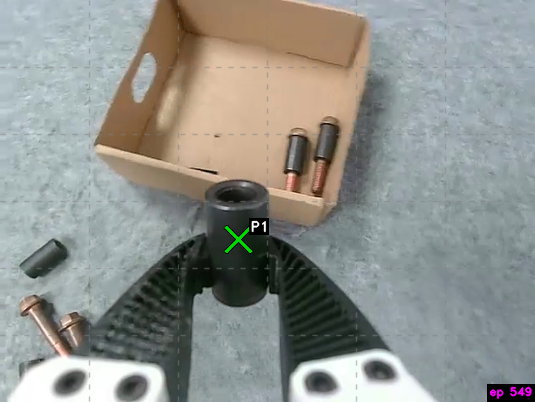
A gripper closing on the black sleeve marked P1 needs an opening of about 21 millimetres.
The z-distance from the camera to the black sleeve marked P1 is 121 millimetres.
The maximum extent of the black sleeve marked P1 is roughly 44 millimetres.
